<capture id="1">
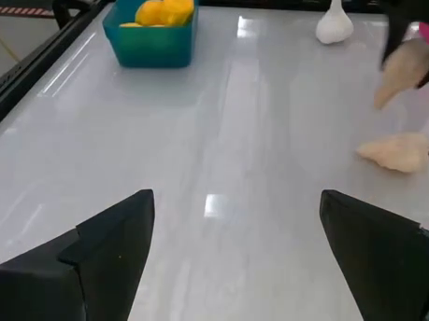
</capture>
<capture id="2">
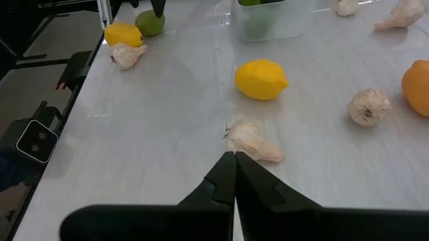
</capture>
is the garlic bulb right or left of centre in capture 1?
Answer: right
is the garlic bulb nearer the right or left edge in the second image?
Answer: left
